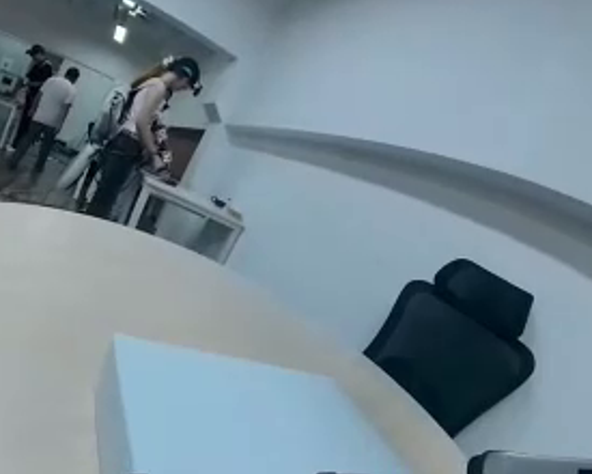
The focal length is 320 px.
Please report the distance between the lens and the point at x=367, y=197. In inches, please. 68.0 in
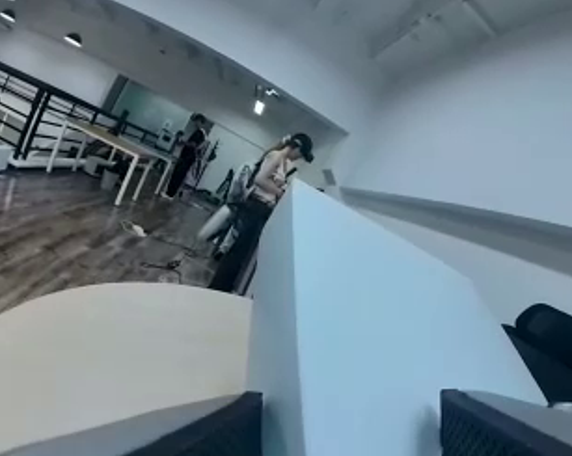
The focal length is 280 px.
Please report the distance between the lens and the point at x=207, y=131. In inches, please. 209.5 in
